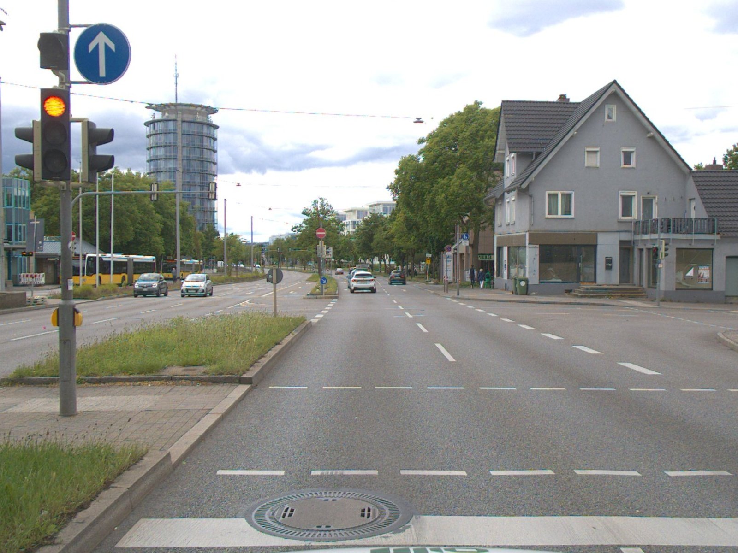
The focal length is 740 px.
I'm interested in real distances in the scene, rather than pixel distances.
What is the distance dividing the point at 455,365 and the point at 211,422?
579 centimetres

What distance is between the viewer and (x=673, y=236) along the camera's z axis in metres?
39.2

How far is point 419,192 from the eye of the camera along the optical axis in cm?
6107

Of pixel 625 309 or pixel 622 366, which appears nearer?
pixel 622 366

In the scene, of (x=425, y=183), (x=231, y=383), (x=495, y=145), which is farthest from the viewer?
(x=425, y=183)

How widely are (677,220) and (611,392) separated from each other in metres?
35.1

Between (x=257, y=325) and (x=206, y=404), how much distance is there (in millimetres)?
6943

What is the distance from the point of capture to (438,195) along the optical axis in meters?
59.6

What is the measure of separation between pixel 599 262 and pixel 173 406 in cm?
3879

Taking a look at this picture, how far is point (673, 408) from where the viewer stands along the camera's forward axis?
863 cm

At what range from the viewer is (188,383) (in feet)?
32.0

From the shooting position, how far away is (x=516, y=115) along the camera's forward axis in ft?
158

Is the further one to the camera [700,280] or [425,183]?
[425,183]

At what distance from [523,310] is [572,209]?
15285 mm

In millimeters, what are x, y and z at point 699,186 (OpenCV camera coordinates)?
(18871, -4905, 41929)

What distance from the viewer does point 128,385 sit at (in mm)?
9647

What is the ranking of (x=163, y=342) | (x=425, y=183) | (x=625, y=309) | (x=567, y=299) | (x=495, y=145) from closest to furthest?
(x=163, y=342) → (x=625, y=309) → (x=567, y=299) → (x=495, y=145) → (x=425, y=183)

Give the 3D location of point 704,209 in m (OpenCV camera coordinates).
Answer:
(18.88, -3.58, 41.35)

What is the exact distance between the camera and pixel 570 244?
144 feet

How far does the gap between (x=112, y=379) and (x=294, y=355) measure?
4.11 m

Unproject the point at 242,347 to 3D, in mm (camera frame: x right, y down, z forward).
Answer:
(-1874, 1008, 11103)

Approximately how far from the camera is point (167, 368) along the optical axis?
1032 cm

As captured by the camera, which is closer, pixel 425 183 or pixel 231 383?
pixel 231 383
